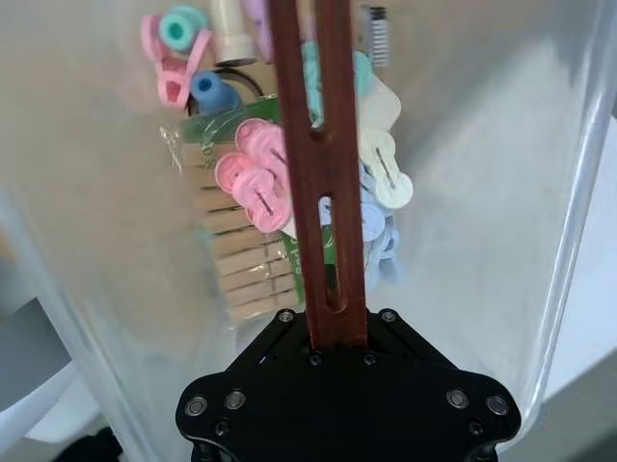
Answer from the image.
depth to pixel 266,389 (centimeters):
11.4
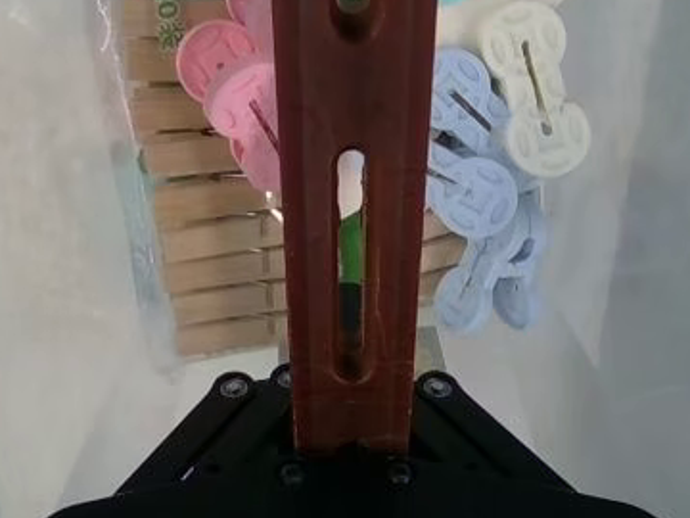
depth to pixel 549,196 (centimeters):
30.2
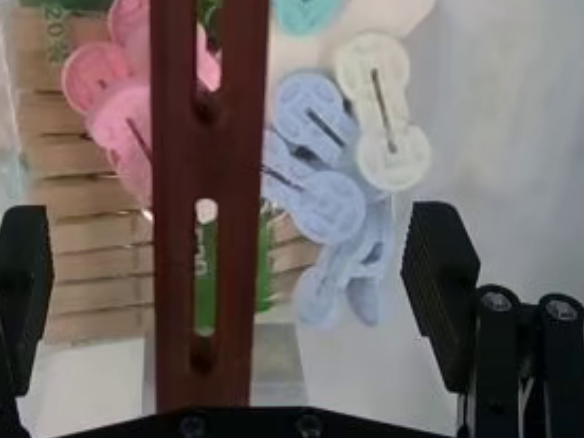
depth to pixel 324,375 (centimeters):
38.4
